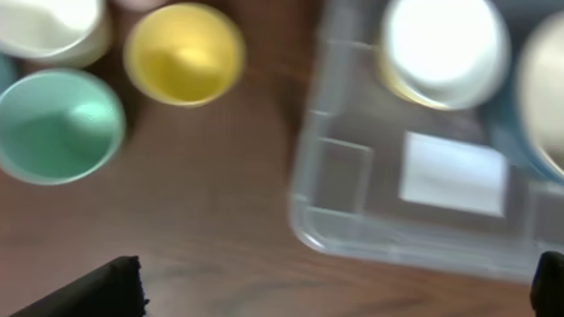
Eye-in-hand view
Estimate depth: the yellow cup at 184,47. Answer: Roughly 0.363 meters
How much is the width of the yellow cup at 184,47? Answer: Roughly 0.083 meters
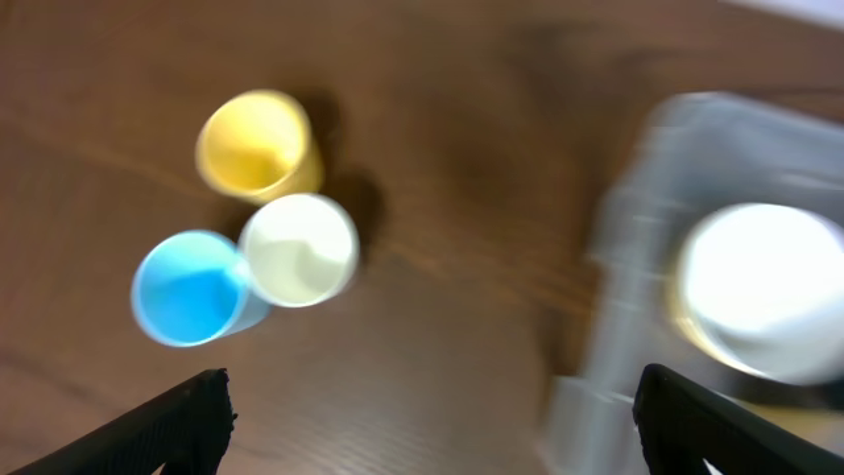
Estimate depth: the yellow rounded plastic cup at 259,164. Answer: Roughly 0.379 meters
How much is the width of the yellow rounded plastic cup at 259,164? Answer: Roughly 0.086 meters
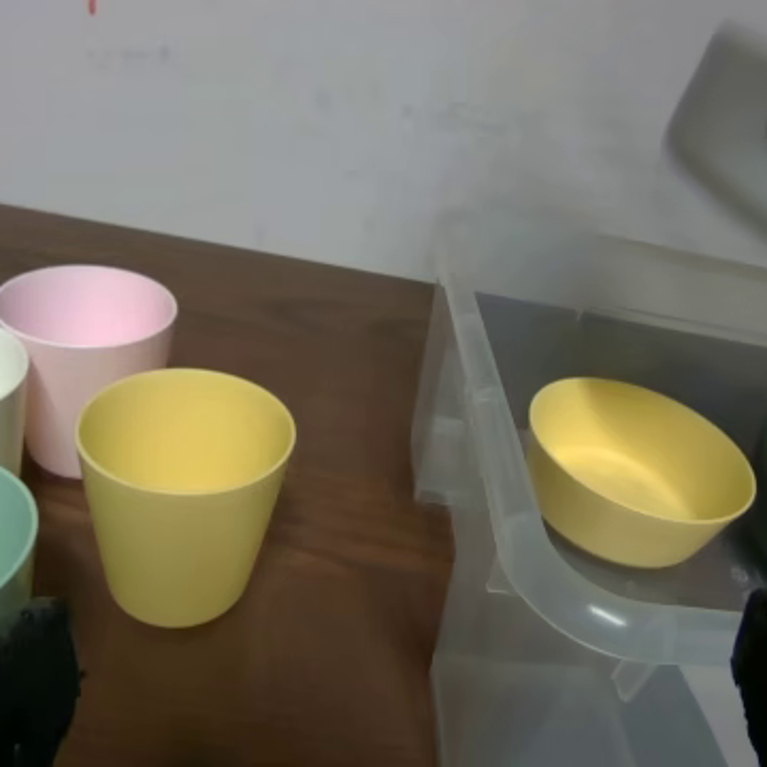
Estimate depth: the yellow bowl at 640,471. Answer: Roughly 0.409 meters
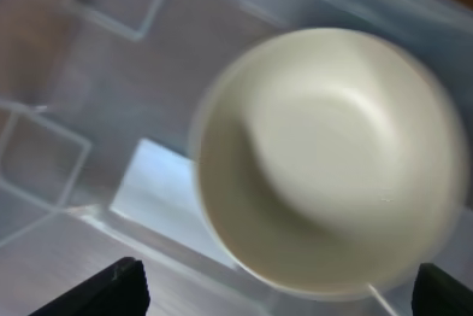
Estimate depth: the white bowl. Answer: Roughly 0.315 meters
